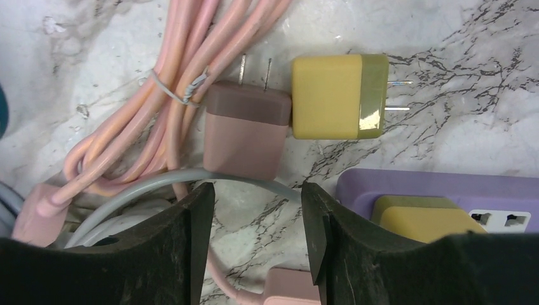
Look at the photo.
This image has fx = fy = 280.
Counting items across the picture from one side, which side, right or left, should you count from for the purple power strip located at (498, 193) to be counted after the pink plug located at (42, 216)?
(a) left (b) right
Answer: (a)
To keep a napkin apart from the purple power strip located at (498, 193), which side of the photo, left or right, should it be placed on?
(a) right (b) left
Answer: (b)
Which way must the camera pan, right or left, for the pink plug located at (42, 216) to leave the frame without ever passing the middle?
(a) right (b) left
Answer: (a)
